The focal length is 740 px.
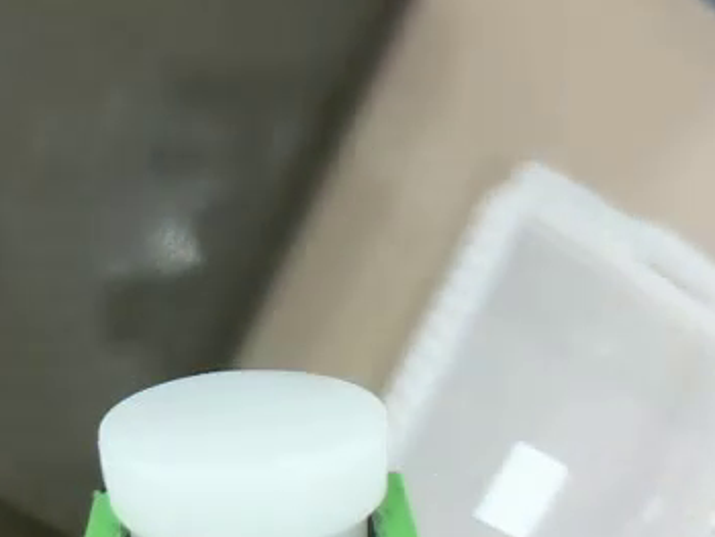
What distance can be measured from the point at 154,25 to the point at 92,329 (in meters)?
0.163

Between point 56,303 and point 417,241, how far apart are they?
19.3cm

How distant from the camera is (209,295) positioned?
0.376 meters

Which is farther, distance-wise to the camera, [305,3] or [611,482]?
[611,482]

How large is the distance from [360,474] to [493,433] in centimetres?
30.0

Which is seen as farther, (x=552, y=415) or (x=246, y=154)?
(x=552, y=415)

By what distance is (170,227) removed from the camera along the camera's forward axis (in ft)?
1.213

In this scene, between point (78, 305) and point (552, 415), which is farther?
point (552, 415)

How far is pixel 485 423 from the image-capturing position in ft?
1.327

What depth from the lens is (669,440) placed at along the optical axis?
0.422 meters

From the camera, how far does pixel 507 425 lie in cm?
40.6

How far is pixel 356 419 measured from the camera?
0.422 feet

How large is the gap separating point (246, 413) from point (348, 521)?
0.027m

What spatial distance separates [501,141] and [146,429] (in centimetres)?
30.9

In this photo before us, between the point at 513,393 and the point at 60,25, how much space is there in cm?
31.4

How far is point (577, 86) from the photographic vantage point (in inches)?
15.58

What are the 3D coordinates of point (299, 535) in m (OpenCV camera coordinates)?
(-0.009, 0.043, 0.114)

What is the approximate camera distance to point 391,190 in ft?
1.270

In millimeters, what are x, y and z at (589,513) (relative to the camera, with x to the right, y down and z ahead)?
(145, 144, 420)

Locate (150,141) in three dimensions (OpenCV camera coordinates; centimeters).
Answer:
(-10.4, -6.6, 36.4)

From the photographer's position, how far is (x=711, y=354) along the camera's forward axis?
42.0cm
